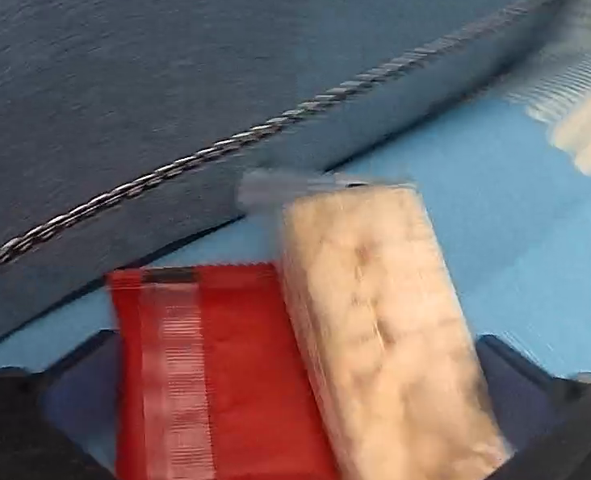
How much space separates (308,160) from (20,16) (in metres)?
0.114

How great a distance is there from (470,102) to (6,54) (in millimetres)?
170

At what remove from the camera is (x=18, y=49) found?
9.7cm

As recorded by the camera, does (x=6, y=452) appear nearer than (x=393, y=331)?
Yes

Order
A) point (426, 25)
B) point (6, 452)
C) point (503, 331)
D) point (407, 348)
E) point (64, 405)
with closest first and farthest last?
point (6, 452) < point (64, 405) < point (407, 348) < point (503, 331) < point (426, 25)

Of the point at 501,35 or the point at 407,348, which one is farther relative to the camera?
the point at 501,35

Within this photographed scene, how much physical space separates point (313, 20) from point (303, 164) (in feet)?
0.173

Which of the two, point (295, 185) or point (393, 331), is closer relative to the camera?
point (393, 331)

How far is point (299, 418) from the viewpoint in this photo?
0.136 meters

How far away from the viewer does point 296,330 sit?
149mm

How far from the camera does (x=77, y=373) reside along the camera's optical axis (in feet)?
0.365

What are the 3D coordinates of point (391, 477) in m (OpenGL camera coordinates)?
(0.019, -0.048, -0.114)

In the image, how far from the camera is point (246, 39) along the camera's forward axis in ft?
0.457

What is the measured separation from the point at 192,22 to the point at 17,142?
0.149 feet

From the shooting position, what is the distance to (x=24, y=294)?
0.149 meters

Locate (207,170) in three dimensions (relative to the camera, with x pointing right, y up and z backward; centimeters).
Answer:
(-2.5, 1.9, -16.5)

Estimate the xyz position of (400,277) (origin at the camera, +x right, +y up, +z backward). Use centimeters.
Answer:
(2.5, -0.9, -13.9)

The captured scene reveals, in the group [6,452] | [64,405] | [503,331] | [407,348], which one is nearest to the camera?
[6,452]

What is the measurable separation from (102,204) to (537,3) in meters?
0.197

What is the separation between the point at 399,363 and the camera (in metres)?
0.129

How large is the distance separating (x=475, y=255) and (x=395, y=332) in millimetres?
59

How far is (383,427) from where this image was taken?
12.3cm

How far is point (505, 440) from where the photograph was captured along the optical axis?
0.379ft
